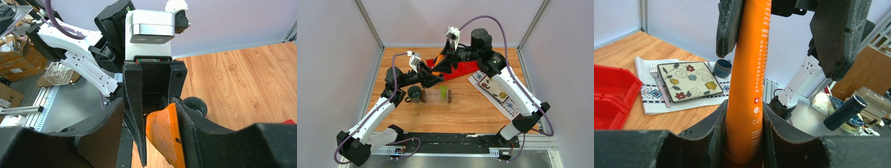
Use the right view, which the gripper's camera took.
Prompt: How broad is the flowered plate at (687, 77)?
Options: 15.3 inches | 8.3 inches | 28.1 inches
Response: 8.3 inches

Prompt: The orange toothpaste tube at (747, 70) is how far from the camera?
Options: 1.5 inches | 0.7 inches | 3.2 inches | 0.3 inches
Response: 3.2 inches

